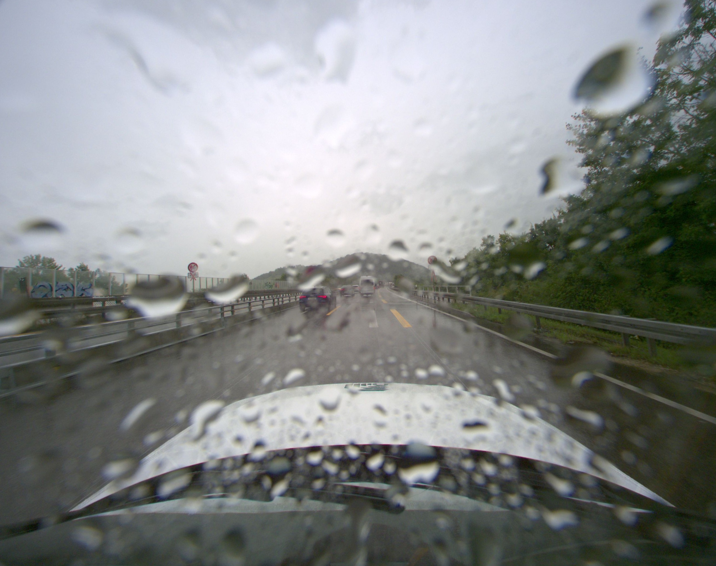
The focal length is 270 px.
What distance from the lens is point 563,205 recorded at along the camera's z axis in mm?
11524

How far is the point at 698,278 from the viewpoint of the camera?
6.96 m

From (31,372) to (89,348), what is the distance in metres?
0.82

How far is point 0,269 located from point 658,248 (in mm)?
45841

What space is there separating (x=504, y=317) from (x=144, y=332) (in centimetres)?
1090

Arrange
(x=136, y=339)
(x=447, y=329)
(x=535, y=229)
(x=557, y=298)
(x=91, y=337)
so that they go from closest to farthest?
(x=91, y=337) → (x=136, y=339) → (x=557, y=298) → (x=447, y=329) → (x=535, y=229)

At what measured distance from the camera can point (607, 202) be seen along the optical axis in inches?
396

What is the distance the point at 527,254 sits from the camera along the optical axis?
26.8 meters

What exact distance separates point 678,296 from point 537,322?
372 centimetres

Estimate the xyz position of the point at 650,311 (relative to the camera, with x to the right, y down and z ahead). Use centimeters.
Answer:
(824, 85, 769)

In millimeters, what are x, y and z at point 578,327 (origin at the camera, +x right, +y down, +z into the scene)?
(6185, 1289, 7686)

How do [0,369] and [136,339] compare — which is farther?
[136,339]

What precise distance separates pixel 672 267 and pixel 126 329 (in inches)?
628

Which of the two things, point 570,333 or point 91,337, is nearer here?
point 91,337

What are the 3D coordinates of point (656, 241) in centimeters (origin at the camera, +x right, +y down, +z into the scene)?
(925, -125, 844)

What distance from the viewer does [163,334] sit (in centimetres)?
706

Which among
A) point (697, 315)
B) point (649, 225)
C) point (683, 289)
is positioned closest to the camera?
point (697, 315)

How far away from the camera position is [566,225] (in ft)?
38.1

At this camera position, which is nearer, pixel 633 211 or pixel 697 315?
pixel 697 315

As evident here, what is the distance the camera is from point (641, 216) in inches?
320

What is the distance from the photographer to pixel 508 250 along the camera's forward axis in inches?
1185

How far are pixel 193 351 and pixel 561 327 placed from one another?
1092cm

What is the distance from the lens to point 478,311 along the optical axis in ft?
36.7
